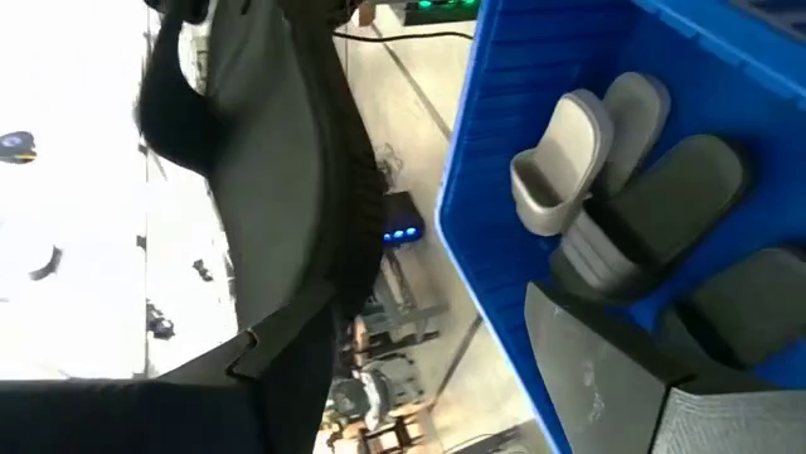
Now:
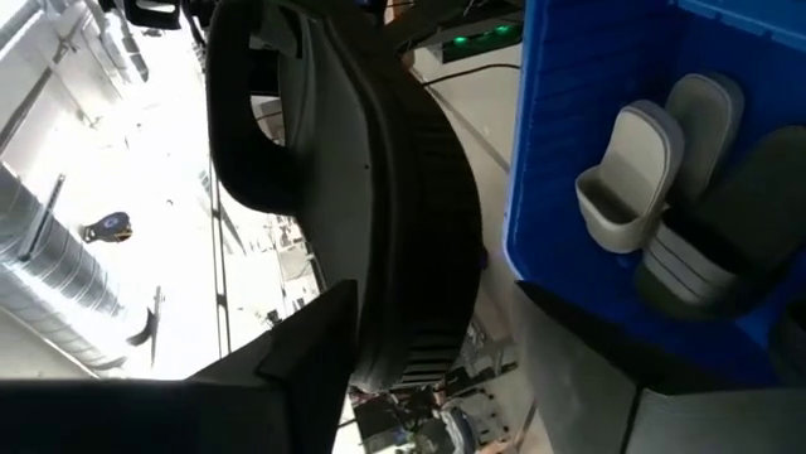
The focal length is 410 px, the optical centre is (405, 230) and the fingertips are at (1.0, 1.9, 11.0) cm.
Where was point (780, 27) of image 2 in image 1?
[710, 32]
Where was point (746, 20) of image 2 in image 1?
[684, 23]
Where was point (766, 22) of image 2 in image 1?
[699, 25]
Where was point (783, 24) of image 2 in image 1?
[713, 30]
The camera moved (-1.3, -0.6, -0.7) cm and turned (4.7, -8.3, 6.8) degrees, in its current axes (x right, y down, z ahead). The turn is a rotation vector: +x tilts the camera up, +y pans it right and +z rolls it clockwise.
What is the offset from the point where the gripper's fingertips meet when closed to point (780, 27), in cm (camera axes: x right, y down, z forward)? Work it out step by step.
Same point in image 1: (710, 32)
Lens distortion: small, but there's too little parallax to triangulate reliably
Depth by eye ≈ 21.0 cm
Right of the camera ≈ 19.4 cm
Down from the camera ≈ -10.5 cm
From the fingertips = (right, down, depth) − fingertips = (19.4, -10.5, 21.0) − (1.0, 1.9, 11.0) = (18.4, -12.4, 10.0) cm
Between the fingers? no
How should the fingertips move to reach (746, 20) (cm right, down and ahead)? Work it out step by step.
Same point in image 1: (684, 23)
Lens distortion: small, but there's too little parallax to triangulate reliably
Depth by eye ≈ 22.4 cm
Right of the camera ≈ 18.9 cm
Down from the camera ≈ -11.6 cm
From the fingertips = (right, down, depth) − fingertips = (18.9, -11.6, 22.4) − (1.0, 1.9, 11.0) = (17.9, -13.5, 11.4) cm
Between the fingers? no
